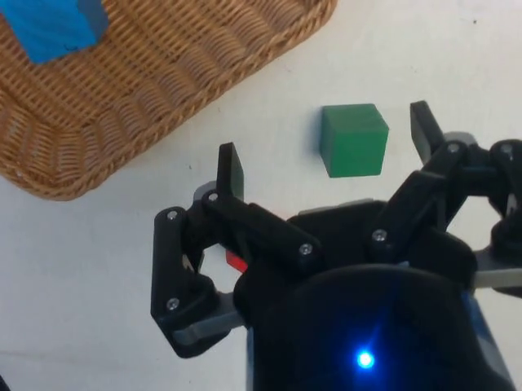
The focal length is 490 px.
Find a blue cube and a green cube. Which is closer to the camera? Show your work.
Blue cube: at (53, 25), depth ~ 32.9 cm
Green cube: at (353, 140), depth ~ 43.1 cm
Compare the depths: 32.9 < 43.1
Closer: blue cube
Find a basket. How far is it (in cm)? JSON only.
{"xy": [163, 90], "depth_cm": 40.0}
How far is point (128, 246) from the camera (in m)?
0.544
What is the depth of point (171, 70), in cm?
40.5
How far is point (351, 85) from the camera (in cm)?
45.4
